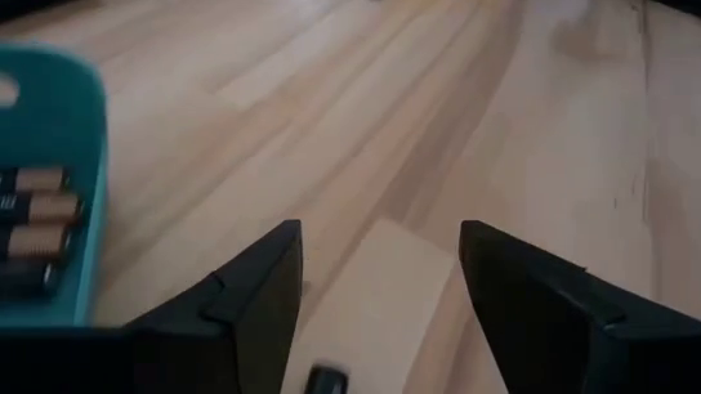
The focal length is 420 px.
Image question: is the dark battery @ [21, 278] up or down from the teal bin @ [44, 131]?
Down
For avoiding the dark battery, which lateral direction is correct for the gripper?
Right
Does the teal bin @ [44, 131] have to move left or right to be centred horizontally in the picture?
Right
Is a 4 centimetres forward movement of the gripper going to overshoot the dark battery with the fingertips?
Yes
